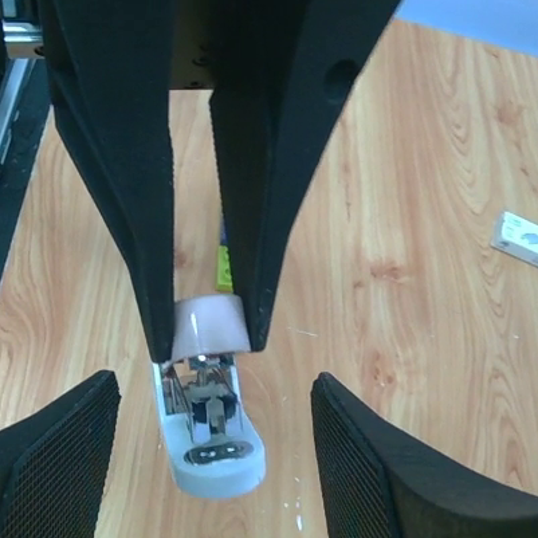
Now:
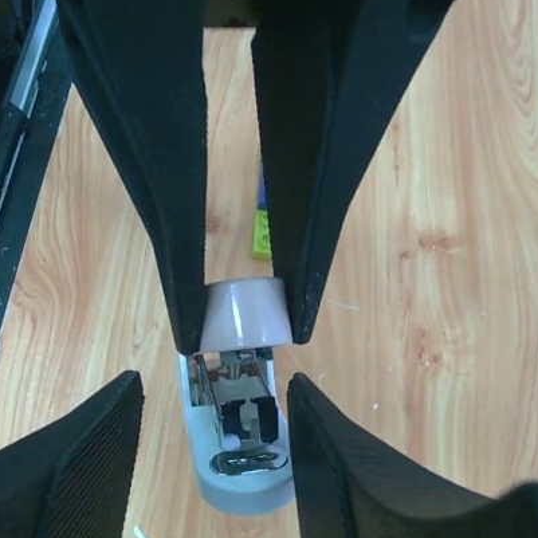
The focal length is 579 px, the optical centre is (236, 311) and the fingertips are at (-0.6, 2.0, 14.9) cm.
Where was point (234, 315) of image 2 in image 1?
[200, 325]
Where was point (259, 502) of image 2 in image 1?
[229, 484]
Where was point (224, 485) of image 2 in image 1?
[197, 472]
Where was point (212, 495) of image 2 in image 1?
[186, 482]
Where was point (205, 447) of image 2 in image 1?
[179, 444]
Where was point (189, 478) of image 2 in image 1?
[163, 495]
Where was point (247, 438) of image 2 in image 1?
[216, 432]
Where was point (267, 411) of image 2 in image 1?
[231, 409]
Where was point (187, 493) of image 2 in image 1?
[160, 513]
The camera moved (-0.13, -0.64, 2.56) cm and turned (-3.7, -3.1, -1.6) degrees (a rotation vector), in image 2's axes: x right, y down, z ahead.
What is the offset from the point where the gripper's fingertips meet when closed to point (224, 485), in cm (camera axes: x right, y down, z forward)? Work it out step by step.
Same point in image 1: (197, 472)
Lens distortion: small
Corrected for the turn = (197, 472) rotated by (3.7, 3.1, 1.6) degrees = (225, 431)
Parallax in y = 431 - 485 = -54 px
Pixels from centre = 431 - 311 = 120 px
Depth = (focal length * move down - pixels from centre * move ahead) / parallax = (579 * (-0.64) - 120 * 2.56) / (-54) = (-370.56 - 307.2) / (-54) = -677.76 / (-54) = 12.6 cm
Right of the camera = (x - centre x) * depth / focal length = (224 - 236) * 12.6 / 579 = -0.3 cm
Down from the camera = (y - centre y) * depth / focal length = (485 - 311) * 12.6 / 579 = 3.8 cm
From the fingertips = (right, down, depth) - fingertips = (-0.3, 3.8, 12.6) - (-0.6, 2.0, 14.9) = (0.3, 1.8, -2.3) cm
Is that point where the fingertips would close? maybe
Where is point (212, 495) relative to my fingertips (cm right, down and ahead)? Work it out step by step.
Same point in image 1: (186, 482)
Lens distortion: small
Corrected for the turn = (186, 482) rotated by (3.7, 3.1, 1.6) degrees = (214, 441)
Parallax in y = 441 - 495 = -54 px
Pixels from centre = 441 - 311 = 130 px
Depth = (focal length * move down - pixels from centre * move ahead) / parallax = (579 * (-0.64) - 130 * 2.56) / (-54) = (-370.56 - 332.8) / (-54) = -703.36 / (-54) = 13.0 cm
Right of the camera = (x - centre x) * depth / focal length = (212 - 236) * 13.0 / 579 = -0.5 cm
Down from the camera = (y - centre y) * depth / focal length = (495 - 311) * 13.0 / 579 = 4.1 cm
From the fingertips = (right, down, depth) - fingertips = (-0.5, 4.1, 13.0) - (-0.6, 2.0, 14.9) = (0.1, 2.1, -1.9) cm
Is that point where the fingertips would close? maybe
